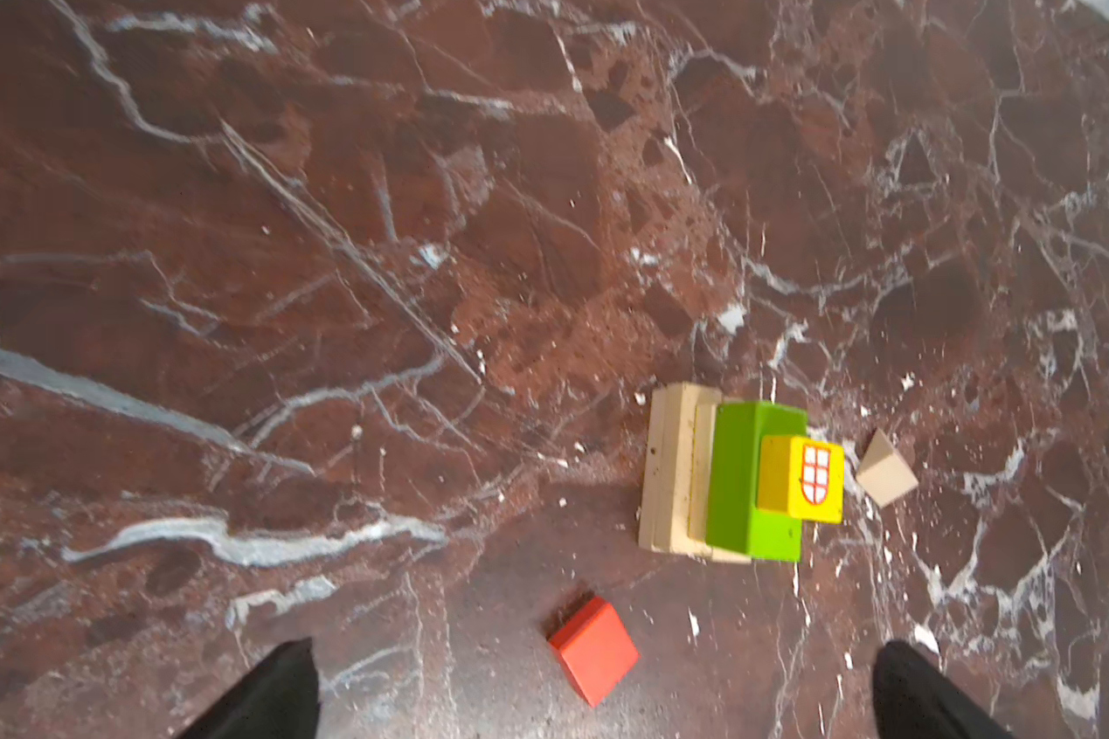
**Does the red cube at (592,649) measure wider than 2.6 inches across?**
no

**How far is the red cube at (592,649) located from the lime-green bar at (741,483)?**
3.8 inches

